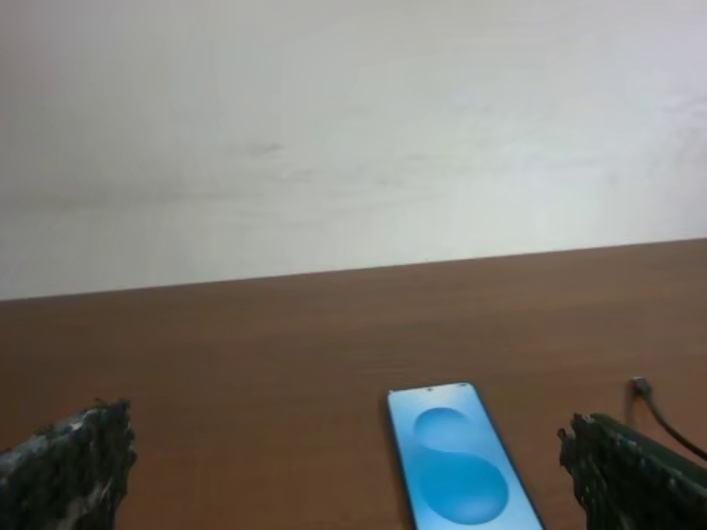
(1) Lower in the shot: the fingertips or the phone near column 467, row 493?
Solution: The phone near column 467, row 493 is lower in the shot.
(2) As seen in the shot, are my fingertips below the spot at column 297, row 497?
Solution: No.
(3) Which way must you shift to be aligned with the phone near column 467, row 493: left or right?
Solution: Going by the photo, right.
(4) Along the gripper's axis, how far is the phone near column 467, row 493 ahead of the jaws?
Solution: Something like 0.140 meters.
